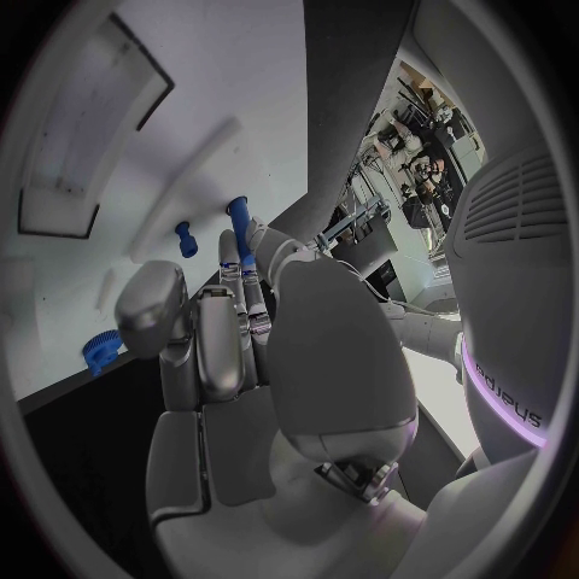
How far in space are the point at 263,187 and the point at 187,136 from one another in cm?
9.6

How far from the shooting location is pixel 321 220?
0.45 m

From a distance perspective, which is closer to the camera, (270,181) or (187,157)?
(187,157)

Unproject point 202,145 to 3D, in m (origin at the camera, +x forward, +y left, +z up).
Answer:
(0.073, 0.048, 0.066)

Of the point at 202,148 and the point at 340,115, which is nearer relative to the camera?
the point at 202,148

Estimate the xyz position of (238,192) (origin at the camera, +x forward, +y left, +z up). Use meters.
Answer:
(0.130, 0.041, 0.068)

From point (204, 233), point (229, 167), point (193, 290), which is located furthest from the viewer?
point (193, 290)

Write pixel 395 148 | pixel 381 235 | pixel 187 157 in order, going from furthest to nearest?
pixel 395 148, pixel 381 235, pixel 187 157

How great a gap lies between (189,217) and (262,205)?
92 millimetres

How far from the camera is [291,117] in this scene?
3.80 inches

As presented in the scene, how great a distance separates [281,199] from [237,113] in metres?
0.13

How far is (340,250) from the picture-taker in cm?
141.7

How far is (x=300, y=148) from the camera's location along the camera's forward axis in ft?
0.44

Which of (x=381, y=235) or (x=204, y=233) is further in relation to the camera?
(x=381, y=235)

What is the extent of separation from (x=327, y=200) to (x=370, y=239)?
1250 mm

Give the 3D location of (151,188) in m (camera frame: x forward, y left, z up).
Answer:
(0.069, 0.079, 0.047)

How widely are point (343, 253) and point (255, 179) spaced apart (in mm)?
1413

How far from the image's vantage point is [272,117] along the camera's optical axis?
0.09 m

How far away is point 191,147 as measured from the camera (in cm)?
6.9

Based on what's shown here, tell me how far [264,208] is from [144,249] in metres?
0.14

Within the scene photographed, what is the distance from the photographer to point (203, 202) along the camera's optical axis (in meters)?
0.11

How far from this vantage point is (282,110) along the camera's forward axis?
0.284ft

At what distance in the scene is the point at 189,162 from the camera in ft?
0.25
